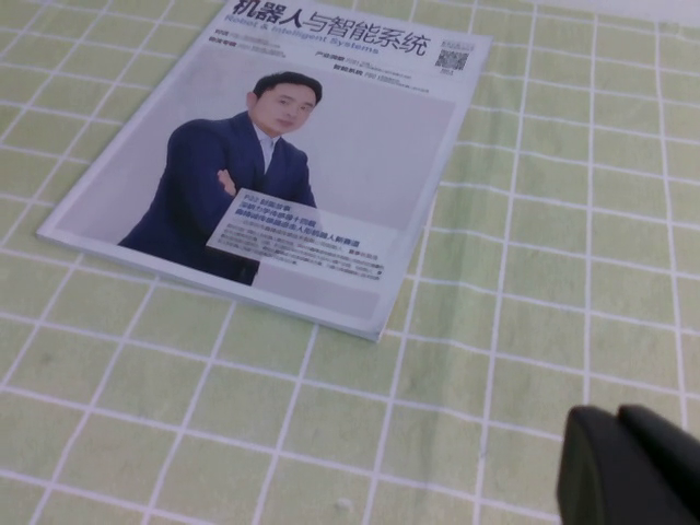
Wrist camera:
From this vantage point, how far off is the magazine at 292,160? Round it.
44 centimeters
